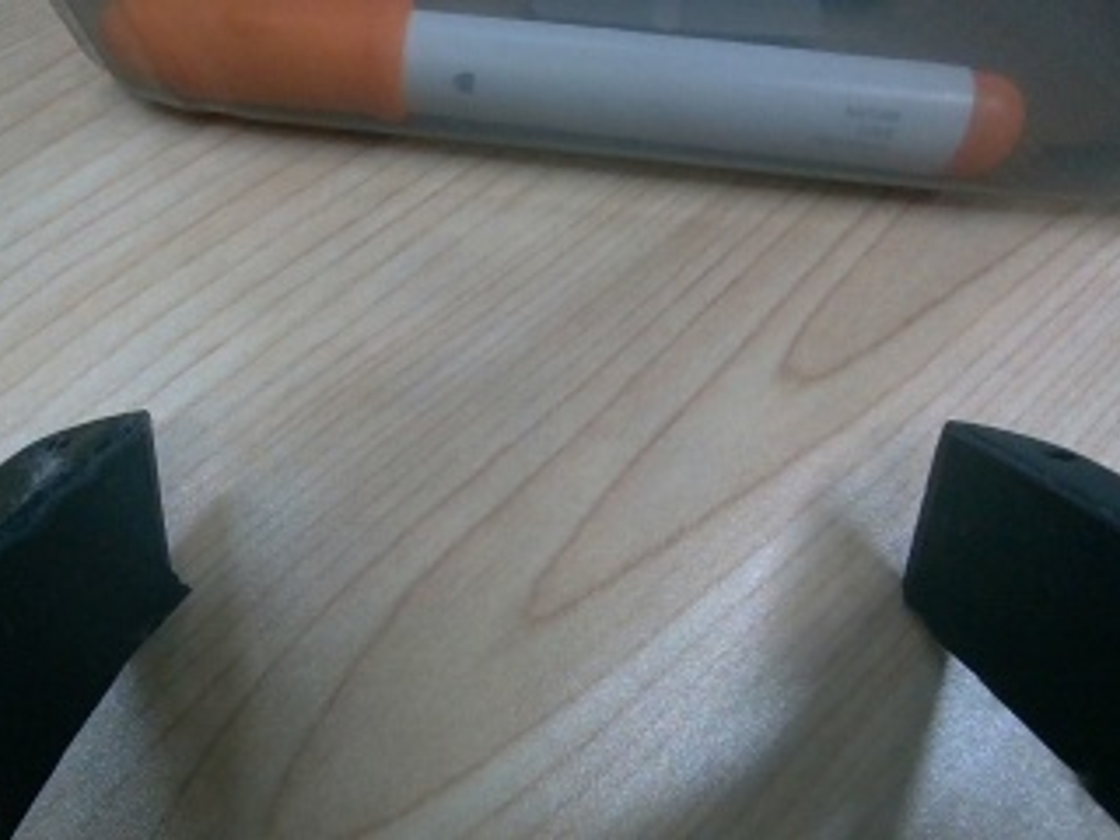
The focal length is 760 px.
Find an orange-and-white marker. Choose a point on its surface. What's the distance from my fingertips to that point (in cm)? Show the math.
Where the fingertips would meet: pixel (530, 470), depth ≈ 11.4 cm
Orange-and-white marker: pixel (390, 61), depth ≈ 11.2 cm
Ahead = object depth - fingertip depth = 11.2 - 11.4 = -0.2 cm
Right of the fingertips ≈ -2.1 cm
Down from the fingertips ≈ -6.1 cm
Total distance = sqrt(ahead^2 + right^2 + down^2) = sqrt((-0.2)^2 + (-2.1)^2 + (-6.1)^2) = 6.5 cm
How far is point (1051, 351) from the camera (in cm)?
11.3
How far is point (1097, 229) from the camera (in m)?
0.12
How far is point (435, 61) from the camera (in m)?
0.11
